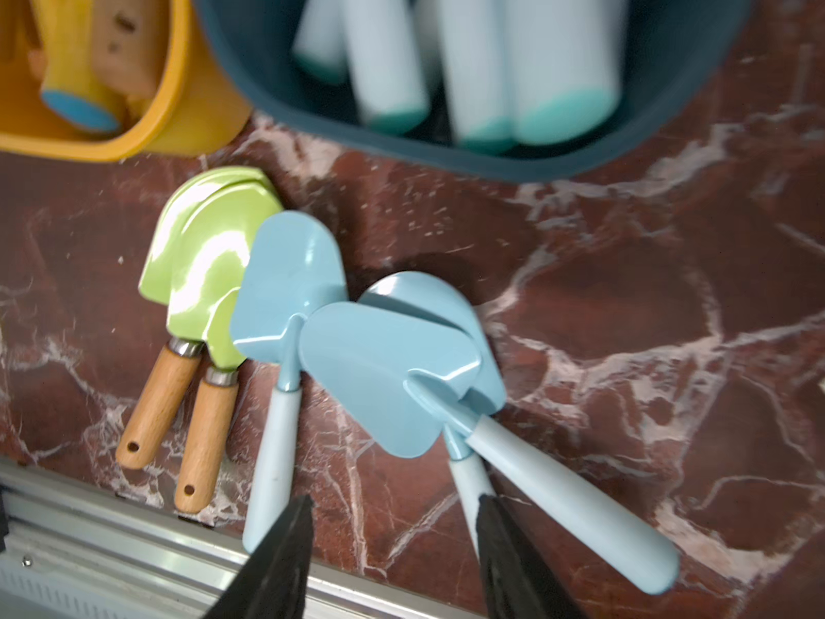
Q: Is the white handle located at column 275, row 458 inside a full-height crop that spans from the image's right edge to the gripper?
(A) no
(B) yes
A: A
Q: Would packing the light blue shovel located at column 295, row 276 away shrink the tally of items right of the gripper in the camera's view?
(A) yes
(B) no
A: B
Q: Which answer, left or right, is the mistaken side of the gripper where the light blue shovel sits in the camera view?
(A) left
(B) right
A: B
